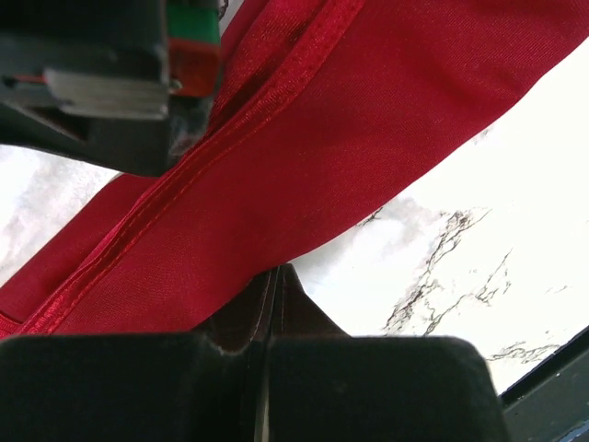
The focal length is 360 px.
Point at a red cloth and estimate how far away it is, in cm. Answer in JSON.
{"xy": [348, 96], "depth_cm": 10.8}
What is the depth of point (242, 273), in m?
0.125
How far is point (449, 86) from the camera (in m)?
0.111
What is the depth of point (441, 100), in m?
0.113
